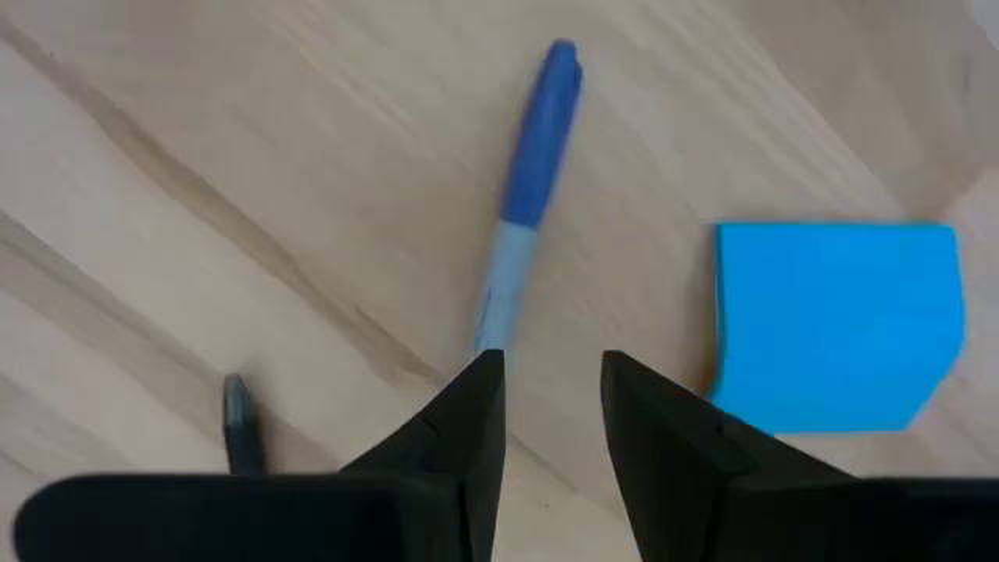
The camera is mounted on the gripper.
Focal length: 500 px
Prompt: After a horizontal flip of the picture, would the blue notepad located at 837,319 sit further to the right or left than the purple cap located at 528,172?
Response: left

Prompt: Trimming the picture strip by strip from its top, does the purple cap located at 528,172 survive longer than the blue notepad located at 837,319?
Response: no

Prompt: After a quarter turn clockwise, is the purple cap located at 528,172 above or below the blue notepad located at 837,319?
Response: above

